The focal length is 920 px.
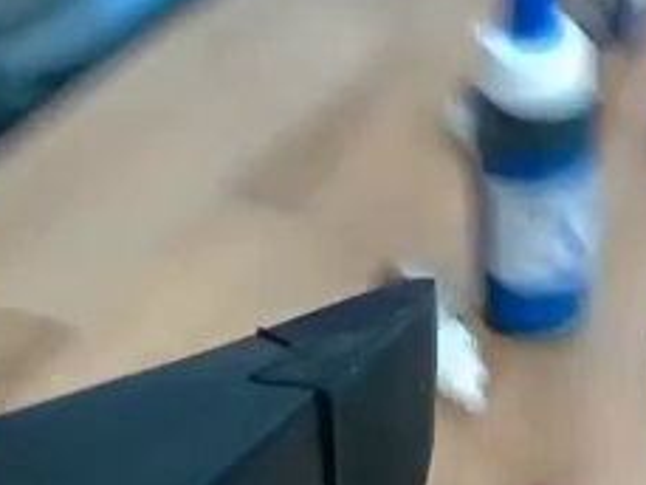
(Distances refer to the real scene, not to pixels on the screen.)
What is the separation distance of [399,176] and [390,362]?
0.259 m

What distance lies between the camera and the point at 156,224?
336 mm

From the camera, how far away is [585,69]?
8.70 inches

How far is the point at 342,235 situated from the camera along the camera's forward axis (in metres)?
0.317

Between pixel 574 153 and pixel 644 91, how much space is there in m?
0.154

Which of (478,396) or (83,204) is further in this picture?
(83,204)

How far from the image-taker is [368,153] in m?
0.351

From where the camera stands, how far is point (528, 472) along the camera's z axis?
0.773ft

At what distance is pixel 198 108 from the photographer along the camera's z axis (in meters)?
0.392

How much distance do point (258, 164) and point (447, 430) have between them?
0.144 metres

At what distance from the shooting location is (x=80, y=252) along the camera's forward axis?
1.082 ft

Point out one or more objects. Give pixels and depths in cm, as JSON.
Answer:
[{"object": "blue-tipped bottle", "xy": [537, 176], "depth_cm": 22.9}]

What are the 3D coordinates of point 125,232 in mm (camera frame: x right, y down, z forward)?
(-67, -4, 335)

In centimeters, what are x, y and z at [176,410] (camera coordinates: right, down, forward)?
(-0.9, 1.1, 6.2)

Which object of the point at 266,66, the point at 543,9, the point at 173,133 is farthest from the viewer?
the point at 266,66

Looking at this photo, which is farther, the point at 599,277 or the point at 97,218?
the point at 97,218

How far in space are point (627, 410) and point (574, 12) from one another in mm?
228

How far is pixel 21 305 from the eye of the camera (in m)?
0.313
